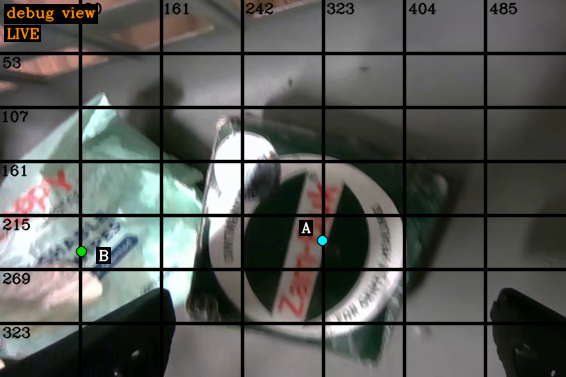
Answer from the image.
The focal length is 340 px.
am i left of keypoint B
no
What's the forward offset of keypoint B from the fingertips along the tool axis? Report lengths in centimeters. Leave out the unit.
1.5
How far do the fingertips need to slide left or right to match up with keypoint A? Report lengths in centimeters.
0.1 to the left
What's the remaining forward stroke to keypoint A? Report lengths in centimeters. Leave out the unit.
0.9
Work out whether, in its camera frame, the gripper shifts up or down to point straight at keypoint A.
up
